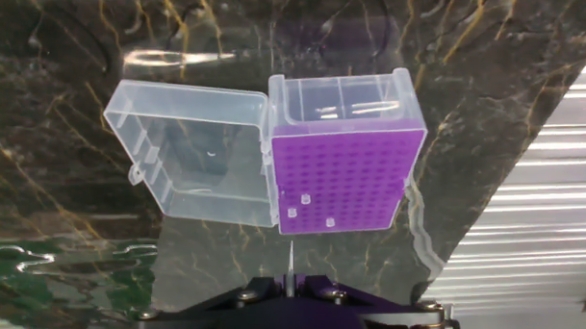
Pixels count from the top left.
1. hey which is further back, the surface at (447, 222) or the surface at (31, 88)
The surface at (447, 222) is the more distant one.
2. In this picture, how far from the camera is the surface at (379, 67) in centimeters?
Roughly 24.6 cm.
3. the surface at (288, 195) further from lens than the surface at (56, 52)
yes
